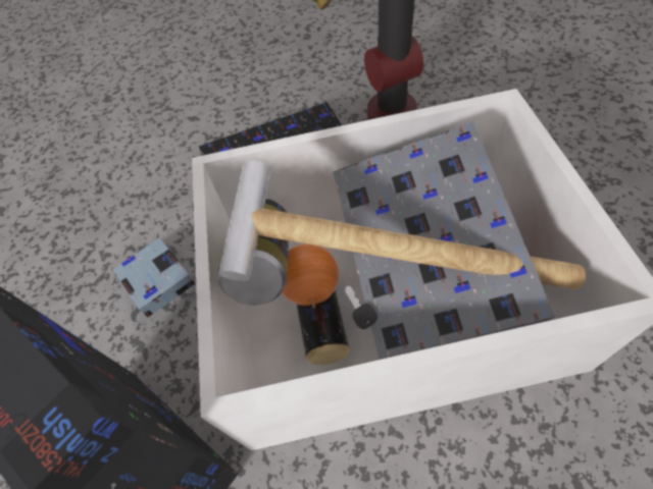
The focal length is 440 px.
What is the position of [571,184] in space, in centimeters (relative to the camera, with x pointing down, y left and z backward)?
(-6.1, -24.9, -44.3)

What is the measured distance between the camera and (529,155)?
0.511m

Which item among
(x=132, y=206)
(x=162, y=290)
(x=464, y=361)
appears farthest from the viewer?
(x=132, y=206)

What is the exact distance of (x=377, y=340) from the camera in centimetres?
43.4

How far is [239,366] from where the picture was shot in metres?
0.467

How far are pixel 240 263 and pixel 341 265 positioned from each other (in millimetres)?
257

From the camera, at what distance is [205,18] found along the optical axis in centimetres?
101.9

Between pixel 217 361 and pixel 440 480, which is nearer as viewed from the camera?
pixel 217 361

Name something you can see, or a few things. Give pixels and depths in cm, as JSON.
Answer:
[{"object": "key", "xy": [361, 311], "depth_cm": 44.5}, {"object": "box", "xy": [153, 277], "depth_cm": 60.0}, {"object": "hammer", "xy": [361, 239], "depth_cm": 39.9}]

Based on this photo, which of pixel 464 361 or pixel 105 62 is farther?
pixel 105 62

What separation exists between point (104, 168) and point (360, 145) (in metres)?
0.493

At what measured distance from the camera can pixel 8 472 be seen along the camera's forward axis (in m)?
0.231

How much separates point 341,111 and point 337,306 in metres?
0.410

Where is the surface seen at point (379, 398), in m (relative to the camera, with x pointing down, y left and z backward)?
(0.147, -0.050, -0.416)

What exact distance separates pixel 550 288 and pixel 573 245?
0.087 meters

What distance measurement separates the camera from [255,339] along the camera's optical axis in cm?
56.2

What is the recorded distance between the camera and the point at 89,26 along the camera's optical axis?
1.051 metres

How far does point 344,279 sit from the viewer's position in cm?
59.8
